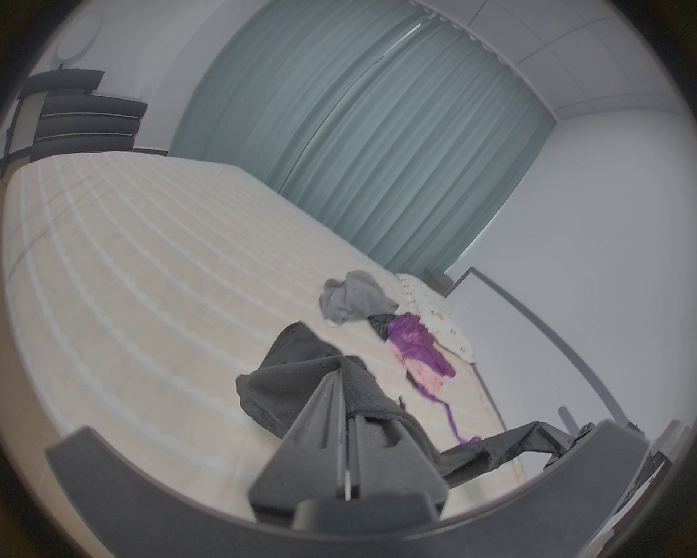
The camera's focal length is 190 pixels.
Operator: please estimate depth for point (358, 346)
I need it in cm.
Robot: It's 48.9 cm away.
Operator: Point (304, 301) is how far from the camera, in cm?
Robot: 49.6 cm, roughly.
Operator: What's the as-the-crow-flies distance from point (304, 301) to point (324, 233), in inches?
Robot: Somewhere around 28.7 in.
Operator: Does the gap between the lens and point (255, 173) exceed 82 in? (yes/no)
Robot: no
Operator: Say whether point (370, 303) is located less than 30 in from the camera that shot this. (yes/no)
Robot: yes
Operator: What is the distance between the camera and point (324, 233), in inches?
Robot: Roughly 44.9 in.
